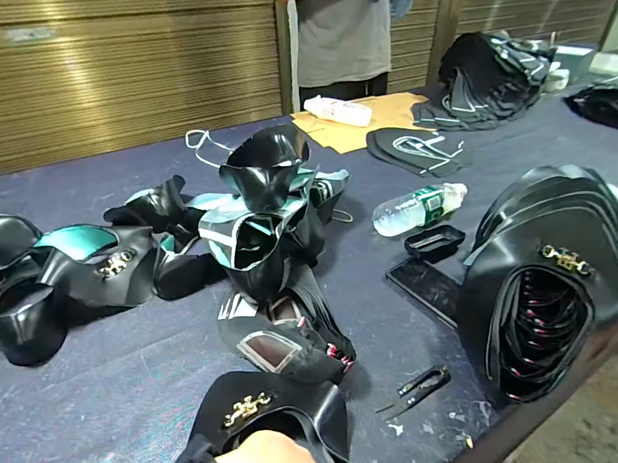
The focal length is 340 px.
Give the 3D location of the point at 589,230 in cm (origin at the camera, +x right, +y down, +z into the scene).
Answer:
(35.3, -0.1, 43.1)

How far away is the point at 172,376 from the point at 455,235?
0.513 m

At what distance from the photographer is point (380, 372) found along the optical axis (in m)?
0.424

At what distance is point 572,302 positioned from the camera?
1.355 feet

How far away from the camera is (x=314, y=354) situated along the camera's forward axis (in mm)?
388

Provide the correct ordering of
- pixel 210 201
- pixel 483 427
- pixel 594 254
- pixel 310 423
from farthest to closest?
pixel 210 201, pixel 594 254, pixel 483 427, pixel 310 423

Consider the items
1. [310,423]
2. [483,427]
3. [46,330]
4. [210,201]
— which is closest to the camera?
[310,423]

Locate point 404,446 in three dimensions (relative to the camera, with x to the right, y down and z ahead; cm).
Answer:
(10.0, 22.5, 35.8)

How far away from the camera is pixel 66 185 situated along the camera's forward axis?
0.814 metres

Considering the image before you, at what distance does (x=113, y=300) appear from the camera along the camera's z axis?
0.499 metres

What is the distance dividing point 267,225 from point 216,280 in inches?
5.21

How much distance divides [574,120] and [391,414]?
1.163 meters

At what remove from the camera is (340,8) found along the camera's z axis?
3.610ft

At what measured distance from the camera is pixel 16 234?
0.520 meters

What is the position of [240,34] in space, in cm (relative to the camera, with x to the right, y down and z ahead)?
(-40.1, -115.5, 200.1)

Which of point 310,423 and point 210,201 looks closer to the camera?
point 310,423

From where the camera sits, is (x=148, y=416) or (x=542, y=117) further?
(x=542, y=117)

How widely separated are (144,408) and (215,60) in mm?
2079

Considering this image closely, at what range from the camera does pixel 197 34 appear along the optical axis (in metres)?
2.006

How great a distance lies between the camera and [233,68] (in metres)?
2.059

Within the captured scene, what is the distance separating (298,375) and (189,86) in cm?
208.3

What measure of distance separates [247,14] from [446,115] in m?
1.425
